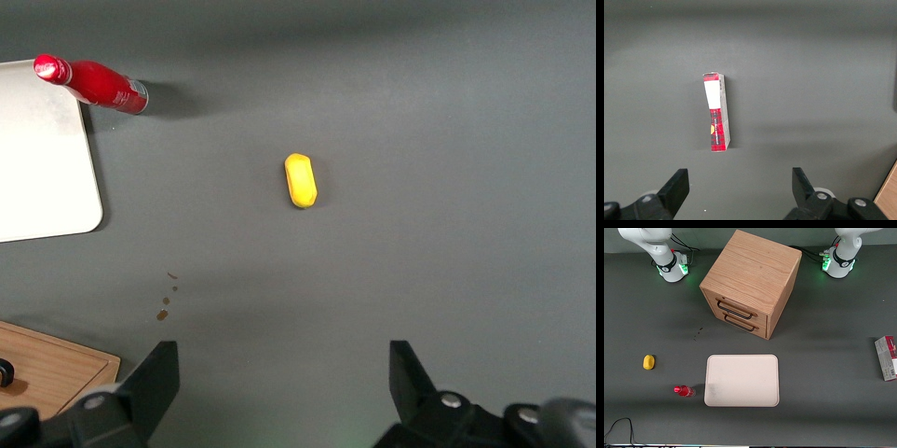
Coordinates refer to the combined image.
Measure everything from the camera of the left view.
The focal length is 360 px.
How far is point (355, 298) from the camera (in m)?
0.615
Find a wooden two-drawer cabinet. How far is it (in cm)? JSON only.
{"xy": [46, 363], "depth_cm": 55.6}
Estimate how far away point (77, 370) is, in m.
0.562
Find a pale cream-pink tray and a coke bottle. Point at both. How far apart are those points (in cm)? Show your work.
Pale cream-pink tray: at (42, 158), depth ≈ 56.4 cm
Coke bottle: at (93, 82), depth ≈ 42.1 cm
Difference across the image ≈ 17.7 cm
Depth difference = 56.4 - 42.1 = 14.3 cm
Straight-line distance = sqrt(difference across the image^2 + depth difference^2) = sqrt(17.7^2 + 14.3^2) = 22.8 cm
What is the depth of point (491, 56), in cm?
54.8
